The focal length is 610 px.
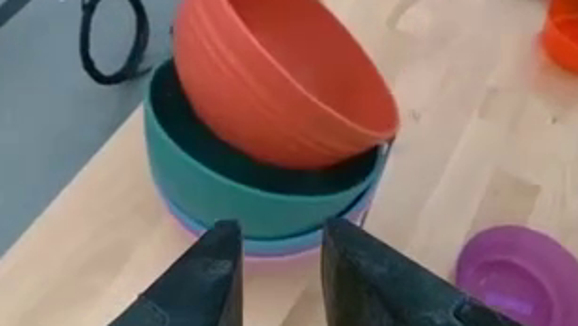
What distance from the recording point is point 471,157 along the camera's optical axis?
0.674m

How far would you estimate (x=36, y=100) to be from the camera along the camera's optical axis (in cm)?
171.6

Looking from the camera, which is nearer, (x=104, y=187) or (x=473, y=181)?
(x=104, y=187)

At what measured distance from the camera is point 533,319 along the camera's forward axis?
584 mm

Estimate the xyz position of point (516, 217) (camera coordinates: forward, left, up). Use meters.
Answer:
(0.639, -0.228, -0.054)

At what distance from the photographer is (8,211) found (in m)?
1.524

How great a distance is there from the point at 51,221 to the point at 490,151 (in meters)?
0.461

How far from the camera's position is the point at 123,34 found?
1.797 meters

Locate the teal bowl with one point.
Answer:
(249,178)

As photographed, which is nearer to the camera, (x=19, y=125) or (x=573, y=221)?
(x=573, y=221)

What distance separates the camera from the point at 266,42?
1.317 feet

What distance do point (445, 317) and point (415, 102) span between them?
65.7 cm

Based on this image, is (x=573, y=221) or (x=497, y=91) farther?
(x=497, y=91)

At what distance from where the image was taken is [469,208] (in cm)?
64.1

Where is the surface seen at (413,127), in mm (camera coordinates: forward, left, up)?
(691, -136, 40)

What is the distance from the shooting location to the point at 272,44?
40.3cm

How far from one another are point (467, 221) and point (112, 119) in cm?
127.3

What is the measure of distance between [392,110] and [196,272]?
0.298m
